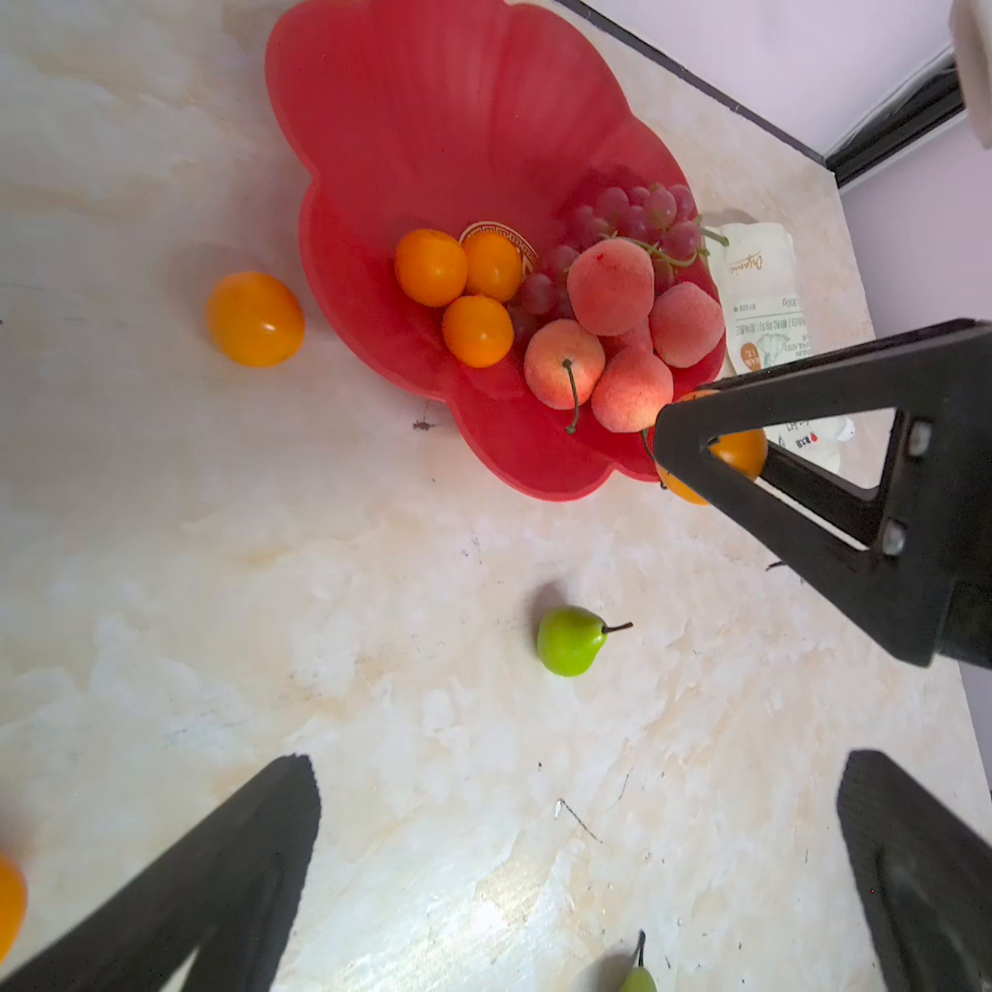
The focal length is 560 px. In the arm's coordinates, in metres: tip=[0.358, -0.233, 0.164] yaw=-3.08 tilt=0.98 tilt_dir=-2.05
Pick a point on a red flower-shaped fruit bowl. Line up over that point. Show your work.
Red flower-shaped fruit bowl: at (452, 112)
Where the gripper would land: (319, 731)
Error right in the image ~ 0.021 m
Error up in the image ~ 0.274 m
Image right, in the arm's axes = (cos(yaw), sin(yaw)) = (cos(-3.08), sin(-3.08)) = (-0.998, -0.062)
Image up, in the arm's axes = (-sin(yaw), cos(yaw)) = (0.062, -0.998)
Move = error right * image right + error up * image up = 0.021 * (-0.998, -0.062) + 0.274 * (0.062, -0.998) = (-0.004, -0.275) m
New position = tip + move = (0.358, -0.233) + (-0.004, -0.275) = (0.354, -0.508) m
Distance to move = sqrt((-0.004)**2 + (-0.275)**2) = 0.275 m
Already lined up (within 0.02 m)? 0.275 >= 0.02, so no
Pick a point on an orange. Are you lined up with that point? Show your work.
Orange: at (430, 259)
Where the gripper would land: (319, 731)
Error right in the image ~ 0.013 m
Error up in the image ~ 0.181 m
Image right, in the arm's axes = (cos(yaw), sin(yaw)) = (cos(-3.08), sin(-3.08)) = (-0.998, -0.062)
Image up, in the arm's axes = (-sin(yaw), cos(yaw)) = (0.062, -0.998)
Move = error right * image right + error up * image up = 0.013 * (-0.998, -0.062) + 0.181 * (0.062, -0.998) = (-0.002, -0.181) m
New position = tip + move = (0.358, -0.233) + (-0.002, -0.181) = (0.356, -0.414) m
Distance to move = sqrt((-0.002)**2 + (-0.181)**2) = 0.181 m
Lined up (within 0.02 m)? 0.181 >= 0.02, so no
